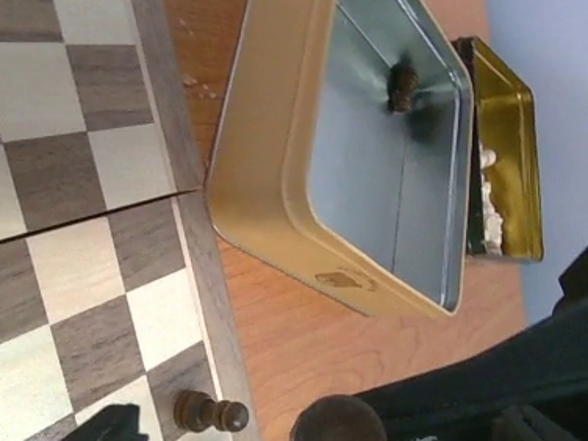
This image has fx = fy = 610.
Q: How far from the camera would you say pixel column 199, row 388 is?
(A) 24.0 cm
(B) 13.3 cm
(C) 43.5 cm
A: A
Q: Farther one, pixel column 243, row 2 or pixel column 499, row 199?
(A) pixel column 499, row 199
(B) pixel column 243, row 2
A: A
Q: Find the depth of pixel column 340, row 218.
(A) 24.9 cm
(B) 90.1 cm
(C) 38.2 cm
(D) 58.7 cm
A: C
